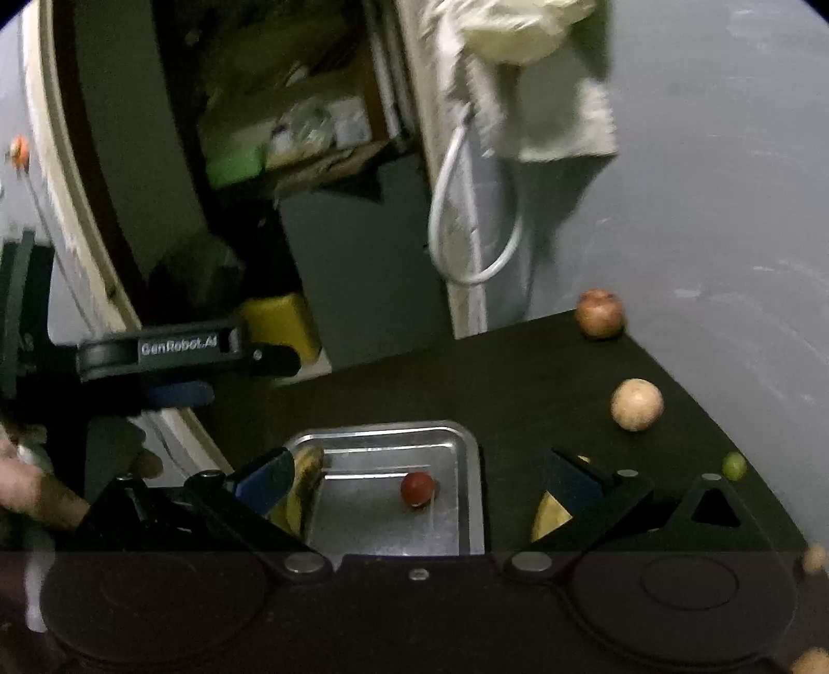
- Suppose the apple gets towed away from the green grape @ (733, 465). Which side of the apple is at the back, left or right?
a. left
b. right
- b.
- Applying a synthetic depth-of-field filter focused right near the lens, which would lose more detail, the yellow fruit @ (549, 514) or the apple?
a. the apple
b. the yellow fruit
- a.
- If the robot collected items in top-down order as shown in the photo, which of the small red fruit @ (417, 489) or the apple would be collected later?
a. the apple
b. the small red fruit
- b.
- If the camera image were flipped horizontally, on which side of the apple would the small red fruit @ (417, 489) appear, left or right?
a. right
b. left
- a.
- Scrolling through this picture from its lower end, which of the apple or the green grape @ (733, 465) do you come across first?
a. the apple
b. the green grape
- b.
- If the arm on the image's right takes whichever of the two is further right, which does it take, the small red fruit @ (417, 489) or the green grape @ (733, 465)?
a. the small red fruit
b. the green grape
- b.
